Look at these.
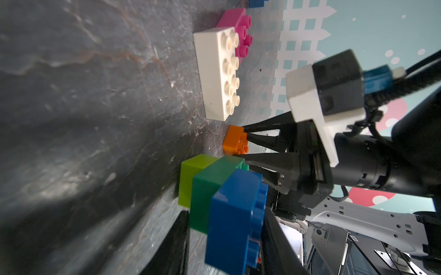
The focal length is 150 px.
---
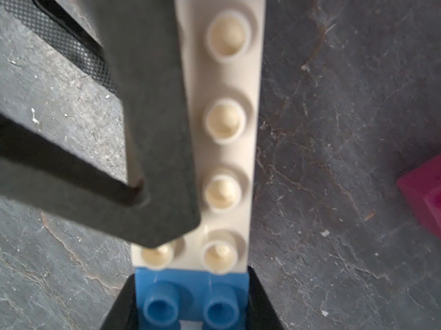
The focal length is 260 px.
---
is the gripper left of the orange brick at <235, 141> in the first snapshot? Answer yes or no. yes
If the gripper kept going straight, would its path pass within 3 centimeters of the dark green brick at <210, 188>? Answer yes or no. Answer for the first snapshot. yes
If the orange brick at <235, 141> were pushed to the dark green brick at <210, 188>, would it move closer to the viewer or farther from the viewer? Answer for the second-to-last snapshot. closer
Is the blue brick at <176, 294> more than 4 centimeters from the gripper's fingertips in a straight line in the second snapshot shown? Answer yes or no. no
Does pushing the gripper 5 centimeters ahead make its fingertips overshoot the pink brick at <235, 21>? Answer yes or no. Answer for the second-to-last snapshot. no
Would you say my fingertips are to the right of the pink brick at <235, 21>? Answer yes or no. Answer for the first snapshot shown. no
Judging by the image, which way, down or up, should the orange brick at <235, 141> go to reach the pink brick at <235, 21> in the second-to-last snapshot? up
